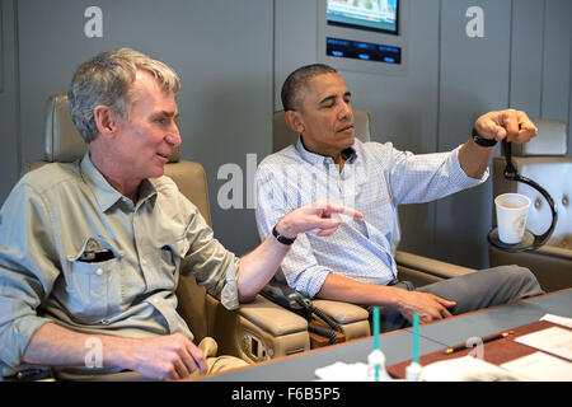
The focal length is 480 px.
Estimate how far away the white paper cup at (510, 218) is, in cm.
116.1
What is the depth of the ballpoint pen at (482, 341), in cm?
97.9
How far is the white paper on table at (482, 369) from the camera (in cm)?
81.7
